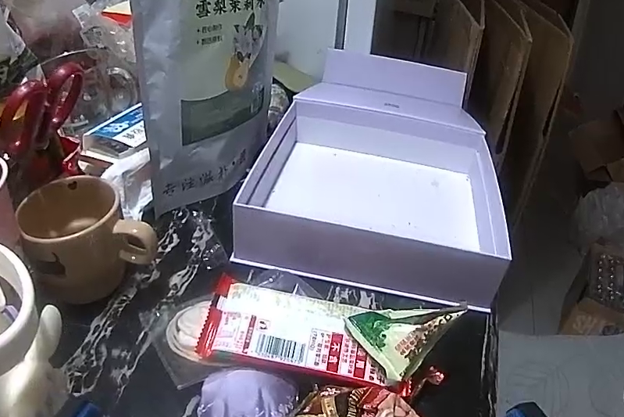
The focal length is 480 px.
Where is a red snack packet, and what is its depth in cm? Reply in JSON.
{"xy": [292, 340], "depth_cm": 29.6}
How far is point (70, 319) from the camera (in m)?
0.34
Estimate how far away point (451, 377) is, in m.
0.33
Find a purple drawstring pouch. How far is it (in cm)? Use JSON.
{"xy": [239, 414], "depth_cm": 26.4}
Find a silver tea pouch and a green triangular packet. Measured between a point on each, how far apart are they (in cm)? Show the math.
Silver tea pouch: pixel (206, 47), depth ≈ 37.5 cm
Green triangular packet: pixel (397, 332), depth ≈ 28.6 cm
Difference in the image plane ≈ 26.5 cm
Depth difference = 37.5 - 28.6 = 8.9 cm
Total distance = sqrt(difference in the image plane^2 + depth difference^2) = sqrt(26.5^2 + 8.9^2) = 28.0 cm
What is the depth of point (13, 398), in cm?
18.9
